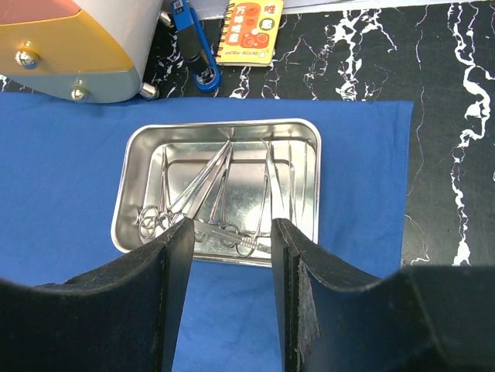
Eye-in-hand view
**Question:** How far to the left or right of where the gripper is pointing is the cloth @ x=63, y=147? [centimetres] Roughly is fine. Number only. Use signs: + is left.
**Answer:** +27

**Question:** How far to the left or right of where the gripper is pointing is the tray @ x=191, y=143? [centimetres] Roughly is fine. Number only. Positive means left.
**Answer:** +6

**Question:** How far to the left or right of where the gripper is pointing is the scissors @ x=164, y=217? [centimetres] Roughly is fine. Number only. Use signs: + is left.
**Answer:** +10

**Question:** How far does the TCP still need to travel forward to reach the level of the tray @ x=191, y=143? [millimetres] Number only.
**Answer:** 226

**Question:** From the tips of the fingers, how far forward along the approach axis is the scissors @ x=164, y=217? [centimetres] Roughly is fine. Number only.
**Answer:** 14

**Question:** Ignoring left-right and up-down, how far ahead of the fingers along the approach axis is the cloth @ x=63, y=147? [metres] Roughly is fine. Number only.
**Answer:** 0.27

